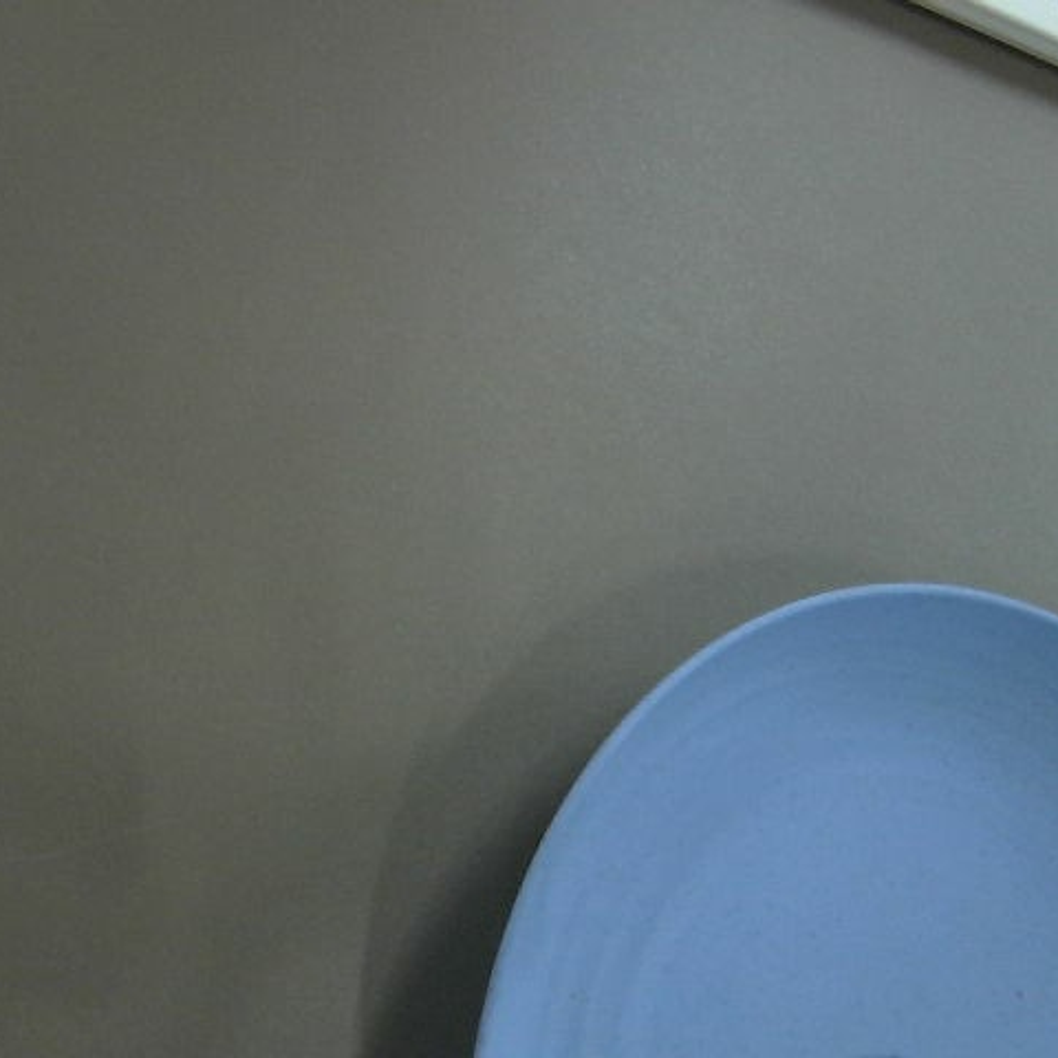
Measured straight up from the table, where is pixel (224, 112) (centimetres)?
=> 0.0
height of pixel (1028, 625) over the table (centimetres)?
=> 2.8
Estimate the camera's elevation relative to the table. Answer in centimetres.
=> 21.5
